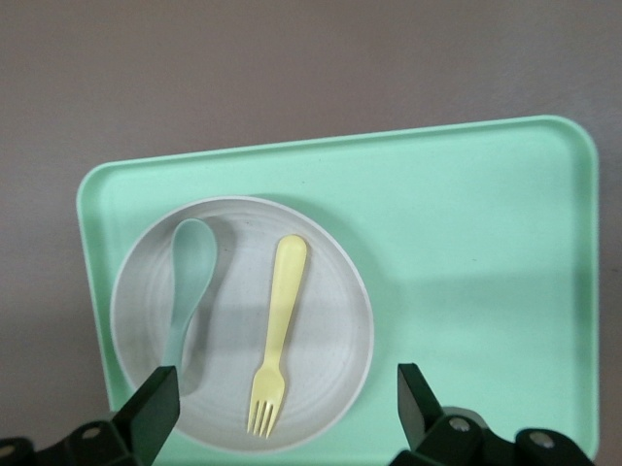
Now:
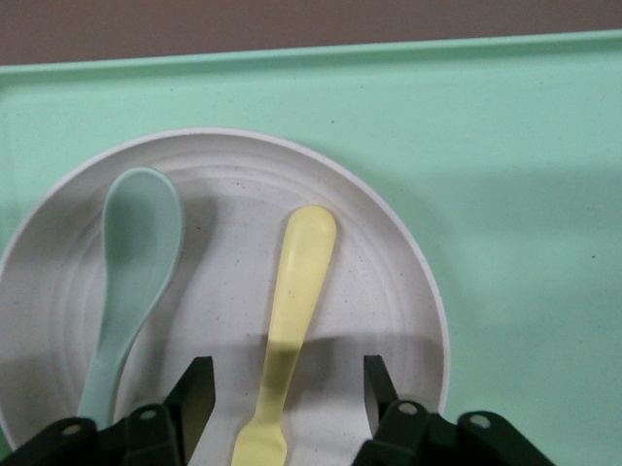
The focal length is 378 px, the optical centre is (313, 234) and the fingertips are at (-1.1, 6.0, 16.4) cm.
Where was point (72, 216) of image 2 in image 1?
[153, 247]
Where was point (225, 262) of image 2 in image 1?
[242, 270]
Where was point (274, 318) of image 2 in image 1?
[272, 303]
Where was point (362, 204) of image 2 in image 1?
[319, 234]
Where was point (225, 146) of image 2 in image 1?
[238, 203]
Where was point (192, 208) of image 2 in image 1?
[222, 238]
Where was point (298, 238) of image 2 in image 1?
[284, 255]
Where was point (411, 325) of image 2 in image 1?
[354, 305]
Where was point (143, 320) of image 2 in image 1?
[196, 306]
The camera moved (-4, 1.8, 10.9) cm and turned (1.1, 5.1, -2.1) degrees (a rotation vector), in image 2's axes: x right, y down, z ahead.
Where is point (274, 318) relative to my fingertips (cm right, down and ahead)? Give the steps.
In image 1: (272, 303)
Lens distortion: small
With the camera's turn undone = (272, 303) rotated by (-1.1, -5.1, 2.1) degrees = (235, 309)
Parallax in x = 235 − 274 = -39 px
Pixels from centre = 235 − 313 = -78 px
Depth = (focal length × move right − pixels from centre × move ahead) ÷ parallax = (378 × (-4) − (-78) × 10.9) ÷ (-39) = (-1512 − (-850.2)) ÷ (-39) = -661.8 ÷ (-39) = 17.0 cm
Right of the camera = (x − centre x) × depth ÷ focal length = (274 − 313) × 17.0 ÷ 378 = -1.8 cm
Down from the camera = (y − centre y) × depth ÷ focal length = (318 − 234) × 17.0 ÷ 378 = 3.8 cm
Offset = (right, down, depth) − fingertips = (-1.8, 3.8, 17.0) − (-1.1, 6.0, 16.4) = (-0.7, -2.2, 0.6) cm
If I closed now, would that point be between the fingertips? no
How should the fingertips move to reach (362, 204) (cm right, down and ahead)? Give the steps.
In image 1: (319, 234)
Lens distortion: small
With the camera's turn undone = (319, 234) rotated by (-1.1, -5.1, 2.1) degrees = (285, 241)
Parallax in x = 285 − 362 = -77 px
Pixels from centre = 285 − 313 = -28 px
Depth = (focal length × move right − pixels from centre × move ahead) ÷ parallax = (378 × (-4) − (-28) × 10.9) ÷ (-77) = (-1512 − (-305.2)) ÷ (-77) = -1206.8 ÷ (-77) = 15.7 cm
Right of the camera = (x − centre x) × depth ÷ focal length = (362 − 313) × 15.7 ÷ 378 = 2.0 cm
Down from the camera = (y − centre y) × depth ÷ focal length = (204 − 234) × 15.7 ÷ 378 = -1.2 cm
Offset = (right, down, depth) − fingertips = (2.0, -1.2, 15.7) − (-1.1, 6.0, 16.4) = (3.1, -7.2, -0.7) cm
If I closed now, would that point be between the fingertips? no
